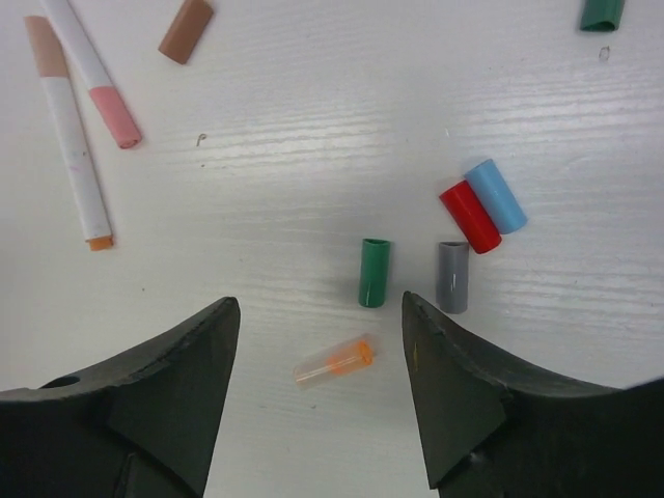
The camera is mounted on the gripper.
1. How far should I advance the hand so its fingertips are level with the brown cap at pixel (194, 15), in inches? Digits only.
4.8
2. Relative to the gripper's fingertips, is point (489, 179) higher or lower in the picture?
higher
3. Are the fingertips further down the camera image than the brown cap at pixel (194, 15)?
yes
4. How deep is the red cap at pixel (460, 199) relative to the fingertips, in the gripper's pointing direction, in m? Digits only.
0.044
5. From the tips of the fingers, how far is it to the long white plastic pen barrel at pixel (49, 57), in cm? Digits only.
19.6
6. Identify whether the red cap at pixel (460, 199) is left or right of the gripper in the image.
right
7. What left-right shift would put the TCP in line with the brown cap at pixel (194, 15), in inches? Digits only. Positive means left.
2.3
